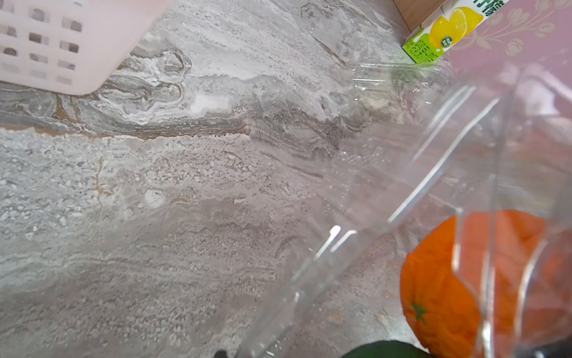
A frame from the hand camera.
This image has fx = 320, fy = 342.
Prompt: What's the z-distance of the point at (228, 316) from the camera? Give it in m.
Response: 0.162m.

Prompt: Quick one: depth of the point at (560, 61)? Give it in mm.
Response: About 573mm.

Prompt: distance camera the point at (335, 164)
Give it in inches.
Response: 10.8in from the camera.

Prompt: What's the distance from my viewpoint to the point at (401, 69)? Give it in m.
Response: It's 0.455m away.

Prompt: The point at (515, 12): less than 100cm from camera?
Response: Yes.

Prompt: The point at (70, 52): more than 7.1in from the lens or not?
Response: No.

